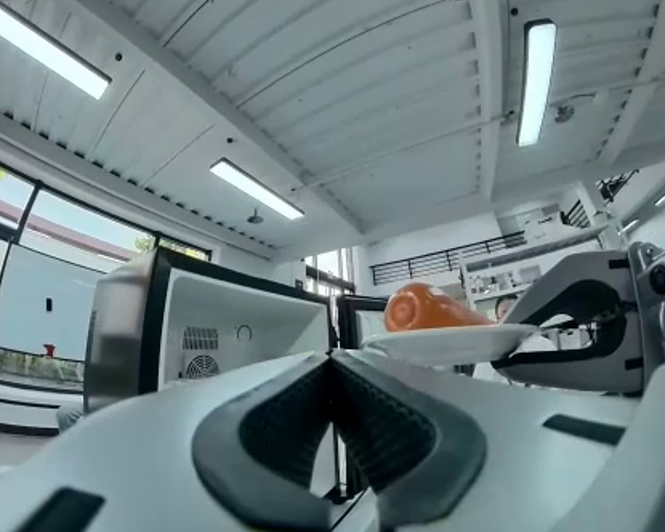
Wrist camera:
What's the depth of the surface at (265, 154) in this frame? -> It's about 77.1 inches away.
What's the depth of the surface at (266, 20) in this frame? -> It's about 39.2 inches away.
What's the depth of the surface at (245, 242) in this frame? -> It's about 155.9 inches away.
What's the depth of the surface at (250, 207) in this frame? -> It's about 123.7 inches away.
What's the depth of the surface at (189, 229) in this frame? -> It's about 125.3 inches away.
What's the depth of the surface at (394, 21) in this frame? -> It's about 41.3 inches away.
